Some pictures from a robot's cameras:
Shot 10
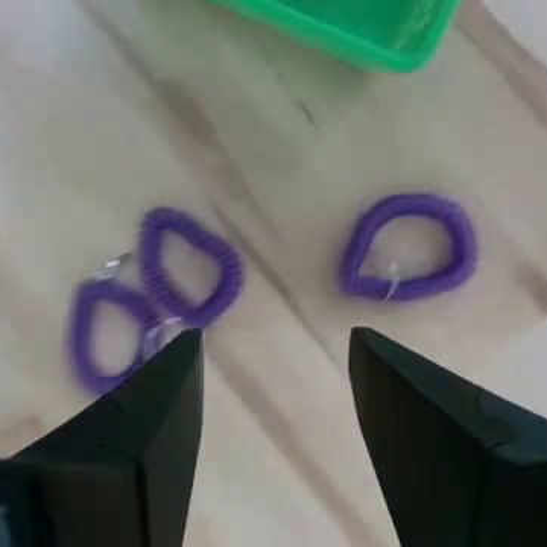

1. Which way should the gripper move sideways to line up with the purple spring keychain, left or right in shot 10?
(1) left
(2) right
2
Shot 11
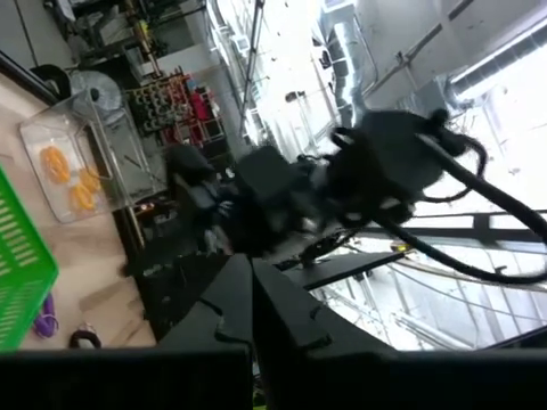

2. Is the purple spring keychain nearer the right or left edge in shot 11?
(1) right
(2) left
2
